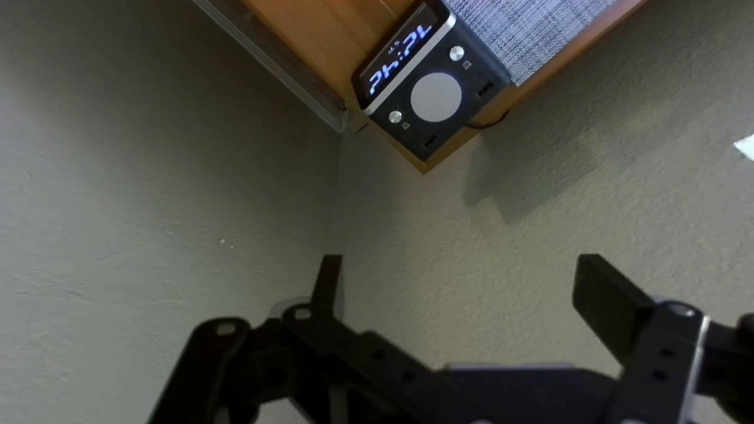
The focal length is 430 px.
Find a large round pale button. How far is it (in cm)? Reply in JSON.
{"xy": [436, 98], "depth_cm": 33.2}
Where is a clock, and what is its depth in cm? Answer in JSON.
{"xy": [472, 89], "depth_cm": 33.1}
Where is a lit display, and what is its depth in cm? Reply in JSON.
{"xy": [396, 57], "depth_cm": 34.3}
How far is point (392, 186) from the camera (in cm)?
66.7
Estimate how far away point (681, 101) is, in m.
0.375
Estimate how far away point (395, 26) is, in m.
0.360
